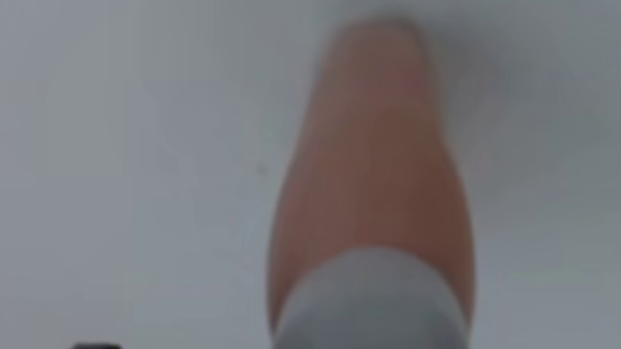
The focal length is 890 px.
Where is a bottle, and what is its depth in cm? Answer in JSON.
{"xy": [371, 258], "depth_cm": 14.1}
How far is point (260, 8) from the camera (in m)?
0.220
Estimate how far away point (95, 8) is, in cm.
21.5
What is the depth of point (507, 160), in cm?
24.2
